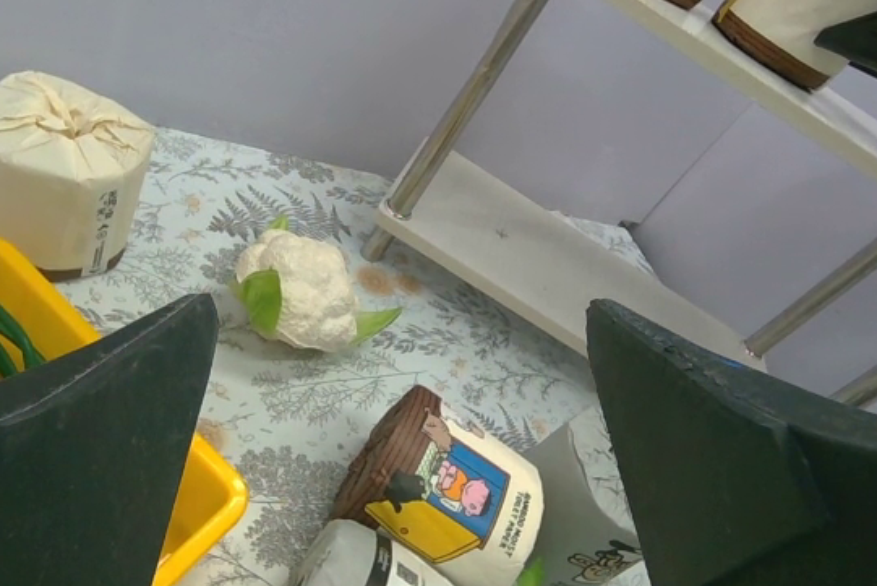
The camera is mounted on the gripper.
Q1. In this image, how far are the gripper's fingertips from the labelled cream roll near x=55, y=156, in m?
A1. 0.36 m

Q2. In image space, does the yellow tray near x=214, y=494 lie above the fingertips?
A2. no

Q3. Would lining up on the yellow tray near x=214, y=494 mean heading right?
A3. no

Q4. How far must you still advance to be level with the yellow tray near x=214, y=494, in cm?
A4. 4 cm

